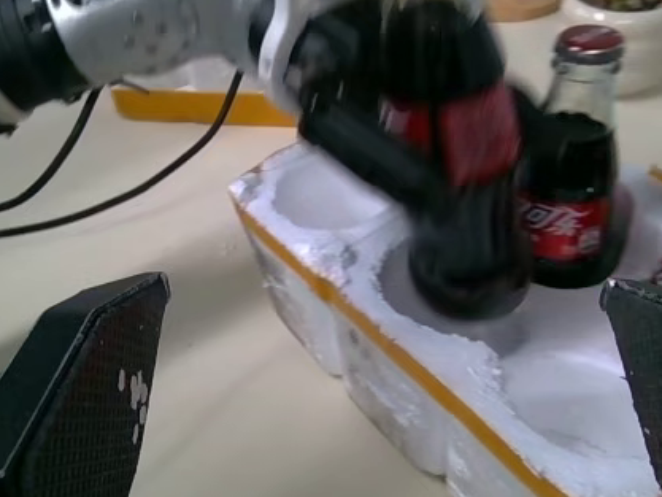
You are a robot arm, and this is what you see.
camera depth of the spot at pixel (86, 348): 68 millimetres
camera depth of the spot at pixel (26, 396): 61 millimetres
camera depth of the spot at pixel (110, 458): 74 millimetres
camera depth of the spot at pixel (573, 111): 281 millimetres
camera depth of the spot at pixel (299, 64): 239 millimetres
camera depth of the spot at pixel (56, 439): 61 millimetres
